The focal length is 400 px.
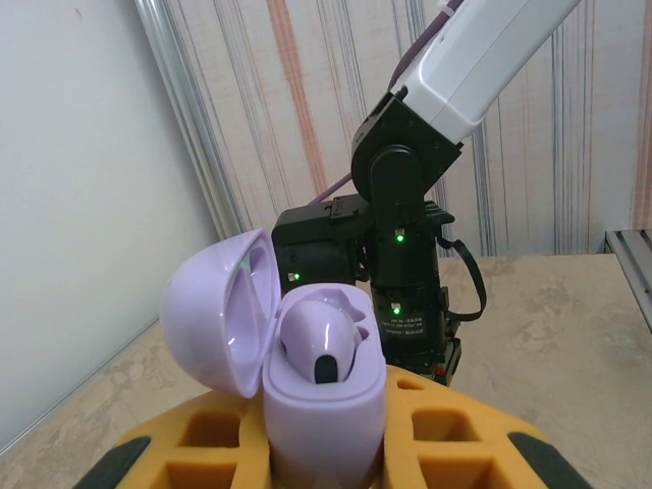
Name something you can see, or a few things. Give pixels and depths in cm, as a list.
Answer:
- open purple case (326,408): 5.5 cm

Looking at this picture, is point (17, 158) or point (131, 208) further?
point (131, 208)

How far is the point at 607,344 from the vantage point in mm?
422

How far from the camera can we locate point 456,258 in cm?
66.1

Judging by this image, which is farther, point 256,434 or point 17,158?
point 17,158

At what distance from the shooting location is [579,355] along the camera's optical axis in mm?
420

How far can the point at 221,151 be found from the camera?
2.770 ft

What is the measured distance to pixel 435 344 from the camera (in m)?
0.315

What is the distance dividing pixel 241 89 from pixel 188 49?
0.433ft

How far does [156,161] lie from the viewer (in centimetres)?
82.8

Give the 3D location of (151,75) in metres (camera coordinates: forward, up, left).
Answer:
(0.820, 0.346, 0.355)

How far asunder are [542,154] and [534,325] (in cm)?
28.8

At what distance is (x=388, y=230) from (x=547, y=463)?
23.6cm

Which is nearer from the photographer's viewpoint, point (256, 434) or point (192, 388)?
point (256, 434)

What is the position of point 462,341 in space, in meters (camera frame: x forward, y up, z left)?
(0.480, -0.121, -0.170)

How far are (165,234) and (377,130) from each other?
695mm

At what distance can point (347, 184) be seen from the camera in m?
0.763

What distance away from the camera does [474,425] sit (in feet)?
0.203
